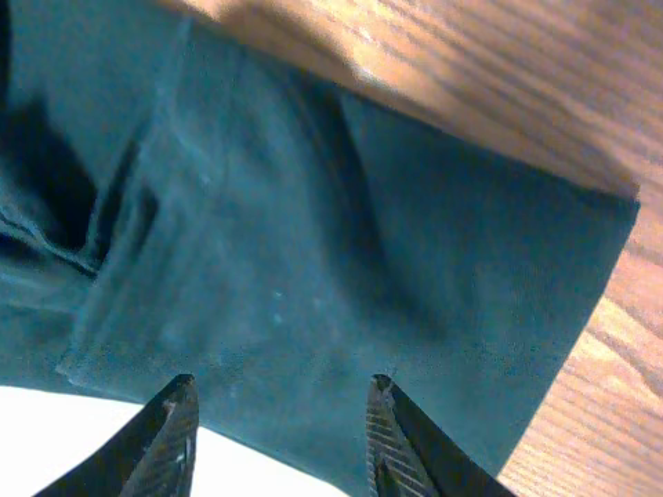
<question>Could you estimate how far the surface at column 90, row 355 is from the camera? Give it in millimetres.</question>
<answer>approximately 156mm</answer>
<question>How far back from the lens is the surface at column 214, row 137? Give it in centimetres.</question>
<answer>approximately 14.6cm</answer>
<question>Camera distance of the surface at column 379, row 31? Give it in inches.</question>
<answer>approximately 6.8in</answer>
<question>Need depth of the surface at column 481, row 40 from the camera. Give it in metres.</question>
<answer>approximately 0.174m</answer>
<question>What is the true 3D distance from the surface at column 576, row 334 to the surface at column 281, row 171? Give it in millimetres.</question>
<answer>approximately 121mm</answer>
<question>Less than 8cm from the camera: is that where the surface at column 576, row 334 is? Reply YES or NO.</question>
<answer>NO</answer>
